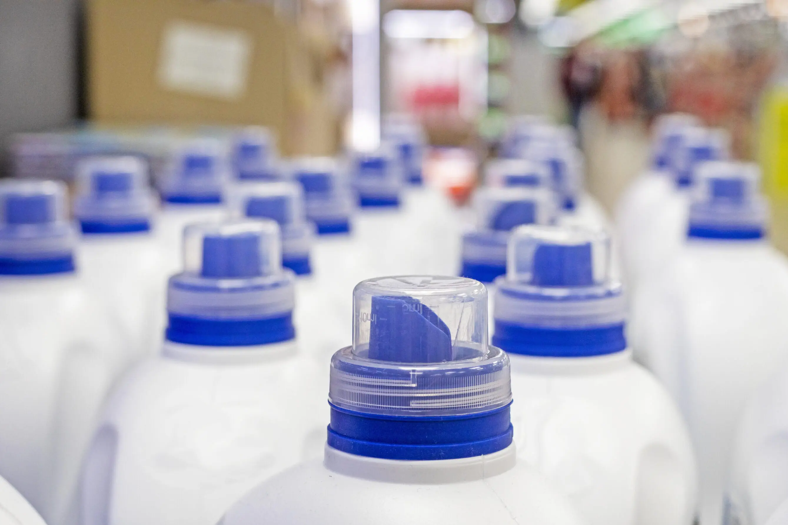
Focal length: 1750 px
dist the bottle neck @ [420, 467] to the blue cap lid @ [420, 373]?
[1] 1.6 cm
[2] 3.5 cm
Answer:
2
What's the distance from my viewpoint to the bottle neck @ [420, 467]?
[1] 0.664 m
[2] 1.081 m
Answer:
1
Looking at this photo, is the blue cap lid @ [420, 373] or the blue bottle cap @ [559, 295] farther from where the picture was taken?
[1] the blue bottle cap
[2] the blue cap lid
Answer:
1
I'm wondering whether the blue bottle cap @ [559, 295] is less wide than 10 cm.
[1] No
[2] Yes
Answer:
2
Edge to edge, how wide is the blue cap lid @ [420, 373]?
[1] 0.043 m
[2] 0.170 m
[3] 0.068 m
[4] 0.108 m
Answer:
3
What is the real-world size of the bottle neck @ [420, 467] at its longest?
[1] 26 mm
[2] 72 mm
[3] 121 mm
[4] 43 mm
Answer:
2
